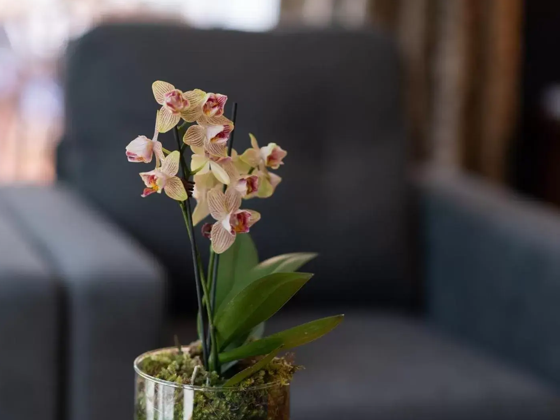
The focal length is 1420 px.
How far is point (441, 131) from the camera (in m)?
2.928
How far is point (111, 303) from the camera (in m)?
1.650
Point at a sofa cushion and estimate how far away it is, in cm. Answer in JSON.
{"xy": [277, 107], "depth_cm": 215.2}
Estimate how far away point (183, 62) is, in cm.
213.3
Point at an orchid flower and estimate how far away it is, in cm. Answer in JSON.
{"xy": [228, 217], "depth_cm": 116.1}
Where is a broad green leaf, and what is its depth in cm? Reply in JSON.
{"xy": [284, 340], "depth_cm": 120.6}
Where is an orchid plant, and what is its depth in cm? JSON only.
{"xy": [229, 231], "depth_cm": 116.2}
